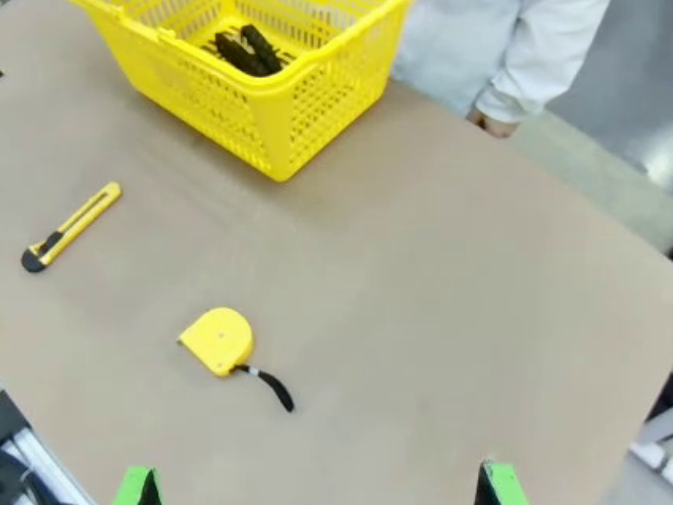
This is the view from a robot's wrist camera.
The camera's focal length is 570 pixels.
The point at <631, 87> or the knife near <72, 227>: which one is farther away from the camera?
point at <631, 87>
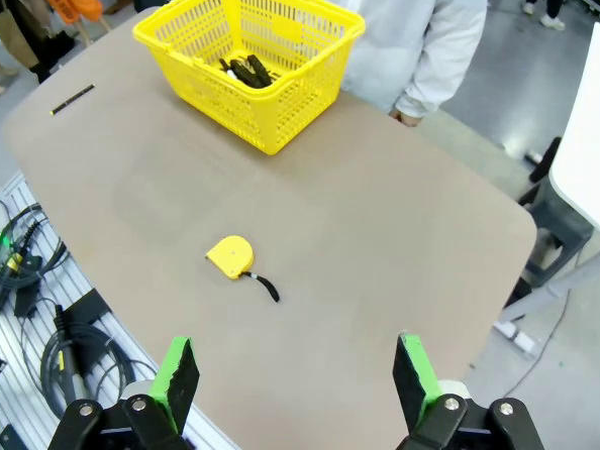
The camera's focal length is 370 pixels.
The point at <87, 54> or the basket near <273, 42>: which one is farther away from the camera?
point at <87, 54>
